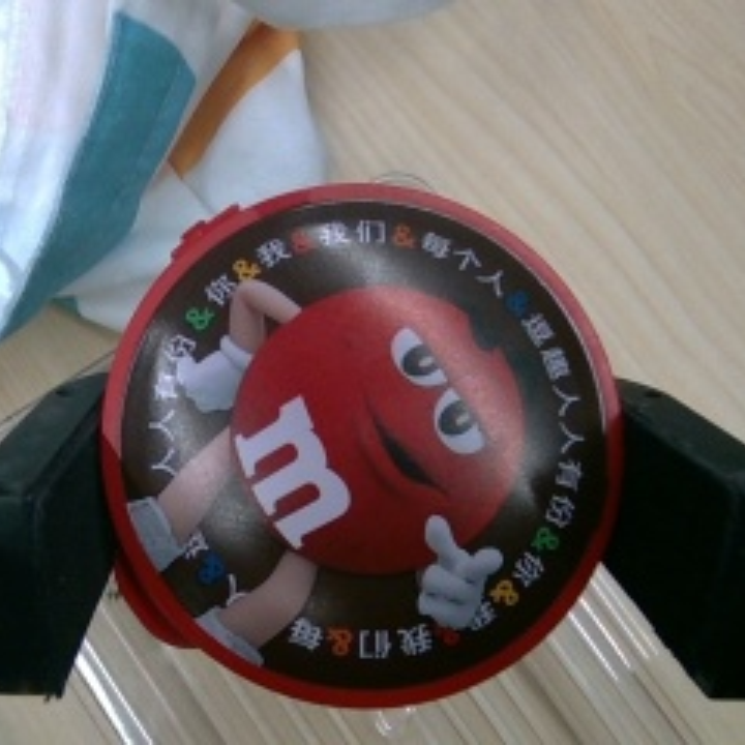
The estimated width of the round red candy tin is 6.1 centimetres.
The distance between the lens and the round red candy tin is 7.8 centimetres.
